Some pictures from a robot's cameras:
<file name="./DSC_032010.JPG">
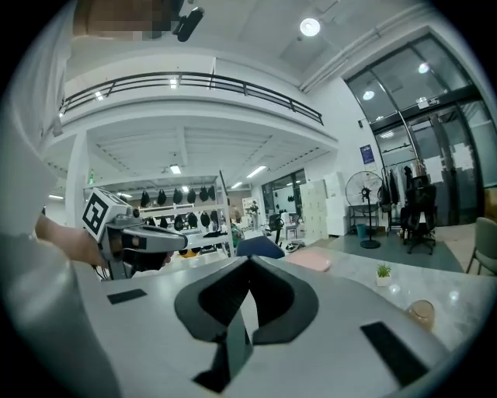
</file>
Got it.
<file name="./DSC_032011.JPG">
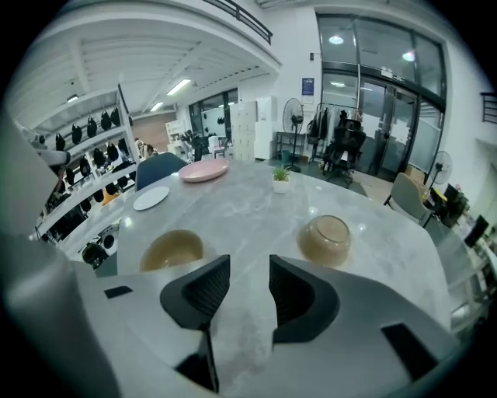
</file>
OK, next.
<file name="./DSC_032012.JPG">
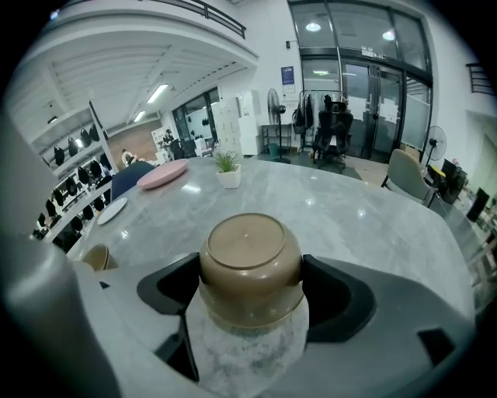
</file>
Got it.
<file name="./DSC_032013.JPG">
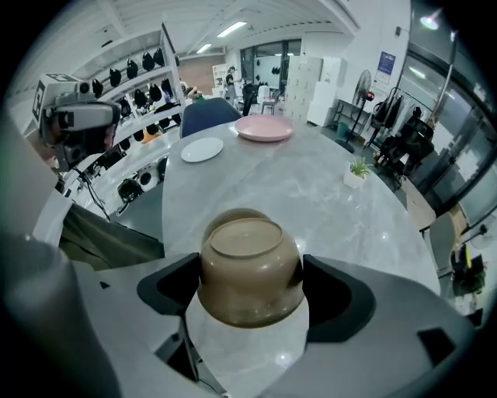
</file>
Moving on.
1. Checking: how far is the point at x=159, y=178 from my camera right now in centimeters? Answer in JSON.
{"answer_cm": 131}
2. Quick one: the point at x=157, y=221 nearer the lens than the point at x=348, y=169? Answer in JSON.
{"answer": false}
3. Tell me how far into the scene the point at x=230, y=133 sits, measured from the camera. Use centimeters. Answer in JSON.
{"answer_cm": 46}
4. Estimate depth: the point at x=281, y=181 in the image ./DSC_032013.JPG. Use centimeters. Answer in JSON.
{"answer_cm": 29}
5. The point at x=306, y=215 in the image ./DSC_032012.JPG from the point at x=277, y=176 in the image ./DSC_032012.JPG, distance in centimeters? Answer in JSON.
{"answer_cm": 16}
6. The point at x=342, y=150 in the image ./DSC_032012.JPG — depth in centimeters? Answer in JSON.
{"answer_cm": 150}
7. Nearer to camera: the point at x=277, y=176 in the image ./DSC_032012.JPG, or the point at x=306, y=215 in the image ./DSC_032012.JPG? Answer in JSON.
{"answer": "point at x=306, y=215 in the image ./DSC_032012.JPG"}
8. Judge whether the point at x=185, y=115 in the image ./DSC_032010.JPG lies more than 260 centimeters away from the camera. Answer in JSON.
{"answer": false}
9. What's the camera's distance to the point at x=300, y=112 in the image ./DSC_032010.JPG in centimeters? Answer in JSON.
{"answer_cm": 261}
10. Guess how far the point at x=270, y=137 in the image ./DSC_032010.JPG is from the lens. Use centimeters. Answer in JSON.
{"answer_cm": 256}
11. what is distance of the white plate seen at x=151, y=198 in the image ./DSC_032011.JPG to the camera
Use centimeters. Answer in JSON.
{"answer_cm": 39}
